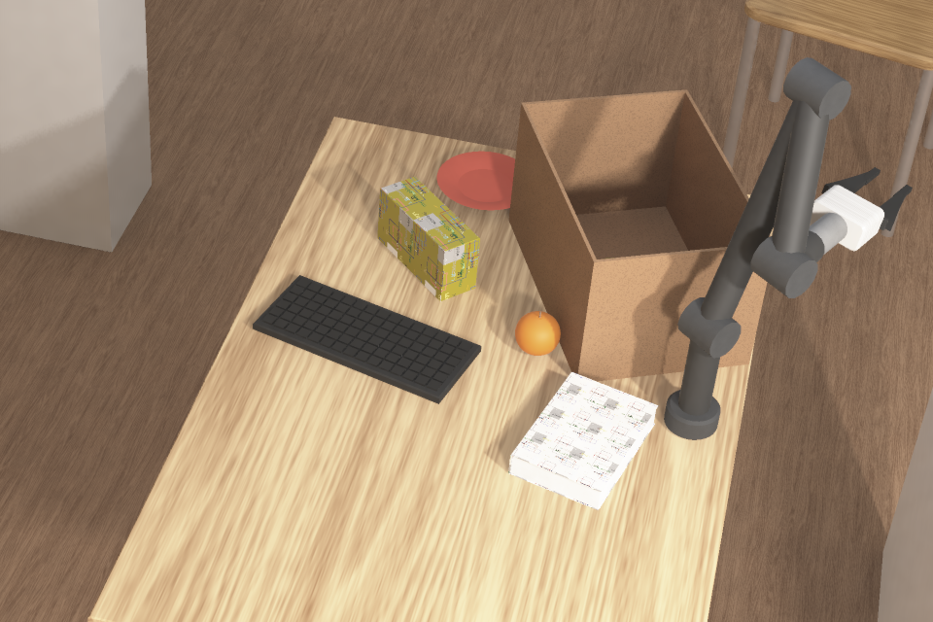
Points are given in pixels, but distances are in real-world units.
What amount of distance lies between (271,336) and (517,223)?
1.452ft

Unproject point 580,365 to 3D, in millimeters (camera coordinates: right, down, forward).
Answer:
(160, 77, 2772)

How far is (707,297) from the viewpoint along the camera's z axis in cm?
260.9

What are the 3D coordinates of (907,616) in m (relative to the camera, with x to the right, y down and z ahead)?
(0.686, 0.476, 3.084)

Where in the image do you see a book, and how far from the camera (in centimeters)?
(583, 440), 265.4 centimeters

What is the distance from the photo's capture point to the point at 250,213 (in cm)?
423.5

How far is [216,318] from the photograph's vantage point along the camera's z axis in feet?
13.01

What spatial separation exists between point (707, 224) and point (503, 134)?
1624 millimetres

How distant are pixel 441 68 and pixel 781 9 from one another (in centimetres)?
92.0

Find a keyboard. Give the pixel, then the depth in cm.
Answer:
(368,338), 281.1 cm

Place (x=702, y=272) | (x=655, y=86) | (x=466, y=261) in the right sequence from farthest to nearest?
(x=655, y=86), (x=466, y=261), (x=702, y=272)

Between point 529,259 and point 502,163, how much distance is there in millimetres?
250

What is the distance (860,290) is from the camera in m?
4.18

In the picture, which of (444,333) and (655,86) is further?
(655,86)

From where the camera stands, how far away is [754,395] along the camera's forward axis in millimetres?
3906

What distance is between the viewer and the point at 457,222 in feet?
9.52

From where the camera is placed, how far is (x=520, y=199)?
9.811ft

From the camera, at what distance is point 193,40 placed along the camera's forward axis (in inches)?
186.33

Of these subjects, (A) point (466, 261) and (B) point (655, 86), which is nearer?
(A) point (466, 261)
